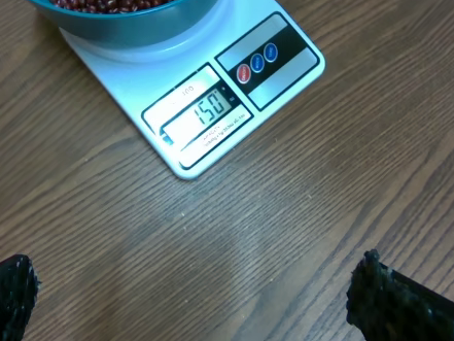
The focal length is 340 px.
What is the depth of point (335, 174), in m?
0.26
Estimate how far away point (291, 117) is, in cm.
27.2
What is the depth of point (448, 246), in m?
0.25
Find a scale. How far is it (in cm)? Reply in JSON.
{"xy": [199, 87], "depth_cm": 25.7}
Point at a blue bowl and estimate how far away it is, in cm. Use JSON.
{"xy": [132, 30], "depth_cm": 19.6}
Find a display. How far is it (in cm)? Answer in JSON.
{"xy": [210, 107], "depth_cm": 25.5}
